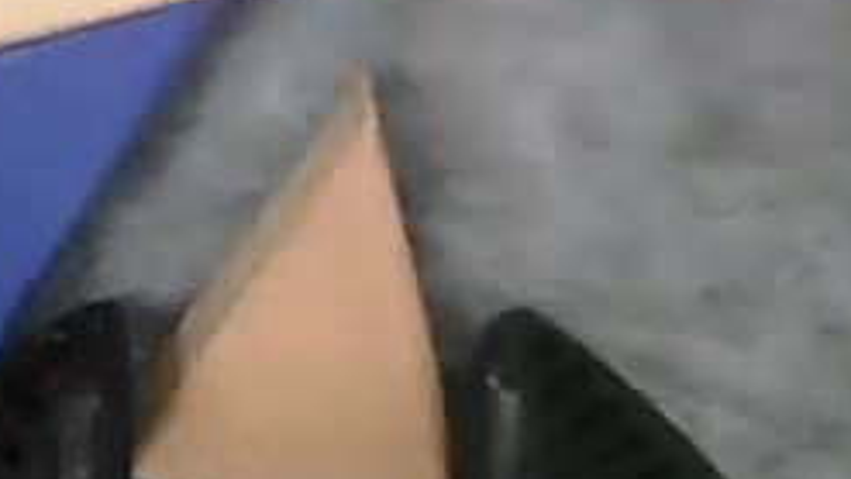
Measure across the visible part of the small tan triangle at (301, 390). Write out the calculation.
Physical size ~ 2.3 cm
Opposite edges: (148, 432), (431, 355)
Size in the image = sqrt((431 - 148)**2 + (432 - 355)**2) = 293 px
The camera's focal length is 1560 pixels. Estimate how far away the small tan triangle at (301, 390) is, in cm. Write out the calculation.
Distance from the camera = focal length * physical size / size in the image = 1560 * 2.3 / 293 = 12.2 cm
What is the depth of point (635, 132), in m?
0.123
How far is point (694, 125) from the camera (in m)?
0.123
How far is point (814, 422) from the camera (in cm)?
13.7
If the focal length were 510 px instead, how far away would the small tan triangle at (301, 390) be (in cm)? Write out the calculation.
Distance from the camera = focal length * physical size / size in the image = 510 * 2.3 / 293 = 4.0 cm
